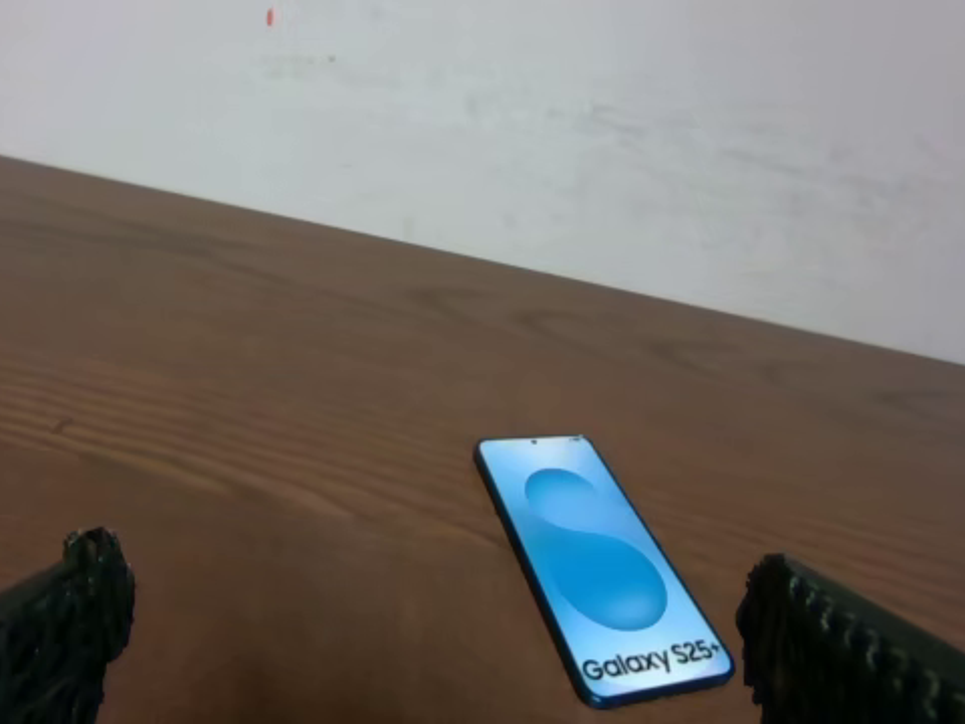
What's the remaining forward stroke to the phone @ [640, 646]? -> 12.5 cm forward.
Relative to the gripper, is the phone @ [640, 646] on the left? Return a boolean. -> false
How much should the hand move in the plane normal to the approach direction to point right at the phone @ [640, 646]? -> 8.7 cm right / 15.8 cm down.
